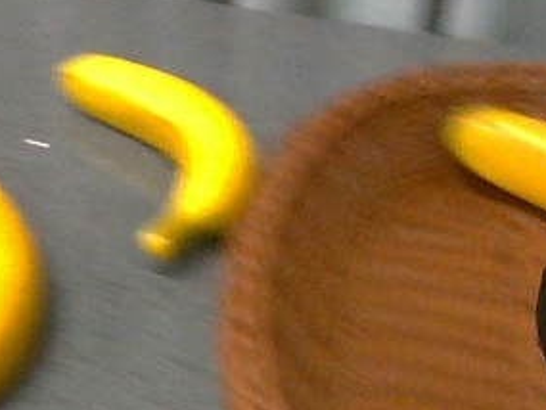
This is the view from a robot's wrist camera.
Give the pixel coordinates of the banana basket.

<297, 286>

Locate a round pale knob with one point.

Not found.

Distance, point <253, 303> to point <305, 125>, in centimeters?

12.4 cm.

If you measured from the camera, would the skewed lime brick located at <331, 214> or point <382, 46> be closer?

Skewed lime brick not found.

